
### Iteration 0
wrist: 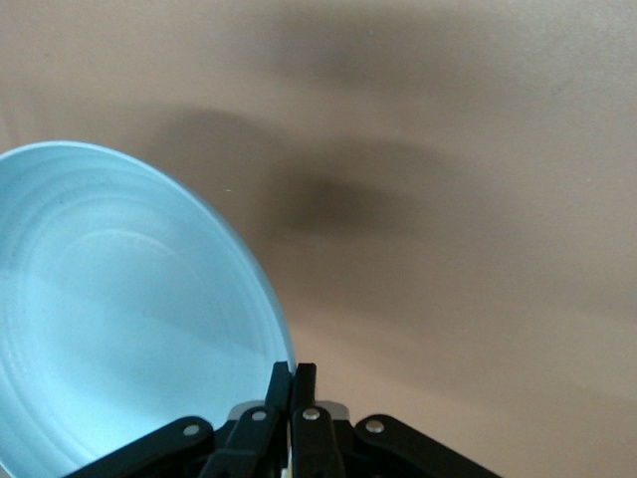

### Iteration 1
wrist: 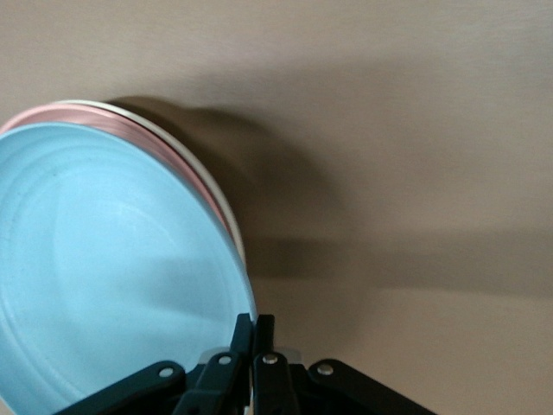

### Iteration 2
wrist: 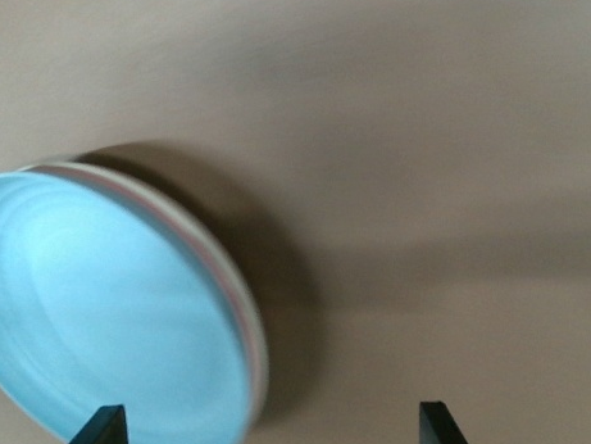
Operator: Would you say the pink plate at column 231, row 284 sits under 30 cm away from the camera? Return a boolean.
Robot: true
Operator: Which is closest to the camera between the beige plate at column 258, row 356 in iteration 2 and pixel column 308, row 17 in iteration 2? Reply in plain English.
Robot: That's pixel column 308, row 17 in iteration 2.
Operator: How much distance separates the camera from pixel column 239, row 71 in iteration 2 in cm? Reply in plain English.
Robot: The depth is 22.6 cm.
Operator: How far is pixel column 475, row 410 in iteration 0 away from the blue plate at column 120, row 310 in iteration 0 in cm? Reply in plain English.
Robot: I get 29.1 cm.
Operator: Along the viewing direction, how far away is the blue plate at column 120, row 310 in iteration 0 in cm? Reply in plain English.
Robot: Depth: 20.0 cm.
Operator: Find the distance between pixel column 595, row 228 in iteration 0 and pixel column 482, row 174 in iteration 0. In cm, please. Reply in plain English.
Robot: The distance is about 7.5 cm.
